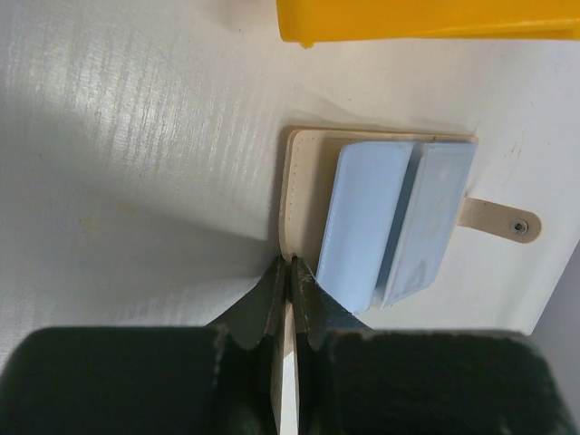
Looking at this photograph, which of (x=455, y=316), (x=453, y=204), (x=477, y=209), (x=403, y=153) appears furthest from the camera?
(x=455, y=316)

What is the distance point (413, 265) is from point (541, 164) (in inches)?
8.28

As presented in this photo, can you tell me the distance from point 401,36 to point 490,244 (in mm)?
286

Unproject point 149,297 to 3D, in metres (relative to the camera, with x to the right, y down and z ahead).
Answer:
(-0.047, 0.024, 0.115)

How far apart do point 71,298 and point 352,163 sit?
10.5 cm

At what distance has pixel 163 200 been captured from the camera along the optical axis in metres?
0.11

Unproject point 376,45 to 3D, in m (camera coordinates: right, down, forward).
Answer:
(0.033, -0.069, 0.137)

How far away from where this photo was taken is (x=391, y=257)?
7.41 inches

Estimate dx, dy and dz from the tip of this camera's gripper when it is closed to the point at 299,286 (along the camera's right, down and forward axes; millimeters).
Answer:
(4, 2, -42)

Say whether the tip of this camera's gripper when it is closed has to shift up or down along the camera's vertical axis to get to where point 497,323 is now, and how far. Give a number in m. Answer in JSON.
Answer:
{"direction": "down", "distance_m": 0.110}

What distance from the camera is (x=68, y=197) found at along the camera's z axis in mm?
89

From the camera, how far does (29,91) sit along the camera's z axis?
77 millimetres

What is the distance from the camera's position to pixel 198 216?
0.12 meters

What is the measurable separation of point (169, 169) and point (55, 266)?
1.56 inches

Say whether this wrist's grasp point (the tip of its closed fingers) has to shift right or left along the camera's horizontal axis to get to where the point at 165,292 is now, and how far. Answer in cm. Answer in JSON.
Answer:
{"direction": "left", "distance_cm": 4.1}

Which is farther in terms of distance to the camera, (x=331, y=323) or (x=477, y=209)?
(x=477, y=209)

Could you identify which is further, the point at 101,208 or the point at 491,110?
the point at 491,110

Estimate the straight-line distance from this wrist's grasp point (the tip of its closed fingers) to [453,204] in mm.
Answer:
122

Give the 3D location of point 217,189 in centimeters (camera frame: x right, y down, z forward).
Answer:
(-2.5, -1.1, 11.6)

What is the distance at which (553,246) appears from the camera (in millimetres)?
493

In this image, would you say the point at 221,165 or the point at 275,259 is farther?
the point at 275,259

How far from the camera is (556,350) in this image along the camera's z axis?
0.68 m

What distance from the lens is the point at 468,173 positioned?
0.749 feet

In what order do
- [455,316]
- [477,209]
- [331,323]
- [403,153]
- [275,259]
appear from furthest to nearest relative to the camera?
[455,316], [477,209], [403,153], [275,259], [331,323]

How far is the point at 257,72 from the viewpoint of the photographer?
0.360 ft

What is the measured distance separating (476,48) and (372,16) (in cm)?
14.3

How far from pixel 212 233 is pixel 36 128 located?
5.7 cm
